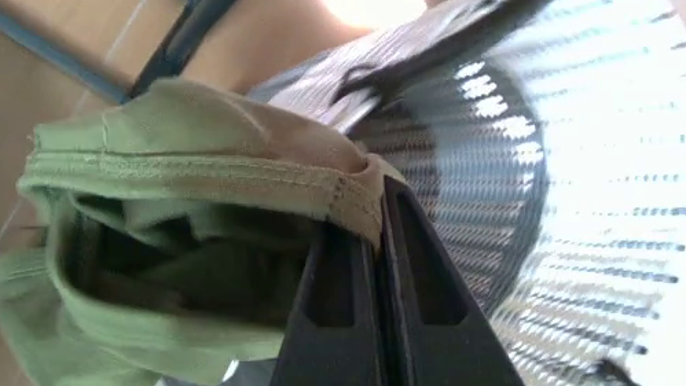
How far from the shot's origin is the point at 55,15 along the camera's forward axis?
0.50 m

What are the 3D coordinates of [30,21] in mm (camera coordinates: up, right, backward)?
(191, -346, -490)

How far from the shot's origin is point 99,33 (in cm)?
52.7

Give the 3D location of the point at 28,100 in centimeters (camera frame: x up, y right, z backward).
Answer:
(10.4, -35.6, -49.8)

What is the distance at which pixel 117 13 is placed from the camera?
534mm

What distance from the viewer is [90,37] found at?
1.716ft

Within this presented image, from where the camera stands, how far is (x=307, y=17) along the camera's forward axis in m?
0.68

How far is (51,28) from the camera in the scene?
50.1cm

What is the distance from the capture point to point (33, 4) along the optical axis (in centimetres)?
49.0

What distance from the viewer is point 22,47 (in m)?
0.49

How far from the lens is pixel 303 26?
68.2 cm

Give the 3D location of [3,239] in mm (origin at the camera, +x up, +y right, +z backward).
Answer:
(-54, -394, -505)
